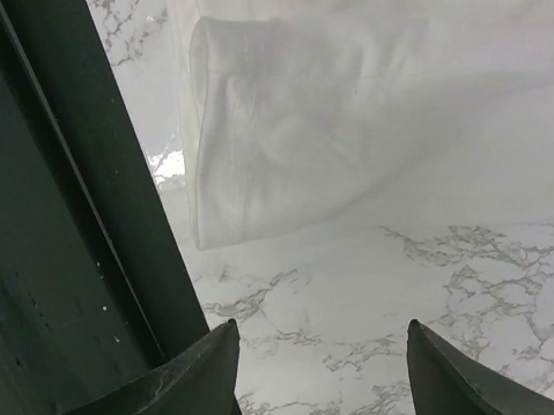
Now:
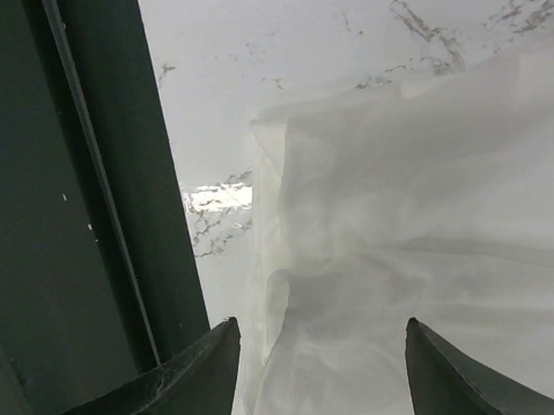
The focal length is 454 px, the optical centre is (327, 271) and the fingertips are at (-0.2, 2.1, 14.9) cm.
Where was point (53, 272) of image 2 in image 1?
out of view
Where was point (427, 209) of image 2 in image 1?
out of view
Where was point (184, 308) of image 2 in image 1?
[116, 151]
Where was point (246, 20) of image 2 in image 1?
out of view
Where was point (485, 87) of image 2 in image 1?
out of view
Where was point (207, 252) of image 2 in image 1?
[124, 58]
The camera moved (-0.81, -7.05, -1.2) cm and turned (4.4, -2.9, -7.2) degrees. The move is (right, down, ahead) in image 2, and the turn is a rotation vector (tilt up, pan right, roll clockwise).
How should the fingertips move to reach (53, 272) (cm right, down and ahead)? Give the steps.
Match in image 1: out of view, so can't triangulate
Estimated depth ≈ 20.0 cm
Right of the camera = (x - centre x) * depth / focal length = (53 - 327) * 20.0 / 454 = -12.1 cm
Down from the camera = (y - centre y) * depth / focal length = (272 - 271) * 20.0 / 454 = 0.0 cm
Offset = (right, down, depth) - fingertips = (-12.1, 0.0, 20.0) - (-0.2, 2.1, 14.9) = (-11.9, -2.1, 5.1) cm
Between the fingers? no
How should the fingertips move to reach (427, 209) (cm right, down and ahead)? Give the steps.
Match in image 1: out of view, so can't triangulate
Estimated depth ≈ 18.7 cm
Right of the camera = (x - centre x) * depth / focal length = (427 - 327) * 18.7 / 454 = 4.1 cm
Down from the camera = (y - centre y) * depth / focal length = (209 - 271) * 18.7 / 454 = -2.6 cm
Offset = (right, down, depth) - fingertips = (4.1, -2.6, 18.7) - (-0.2, 2.1, 14.9) = (4.3, -4.7, 3.8) cm
Between the fingers? no
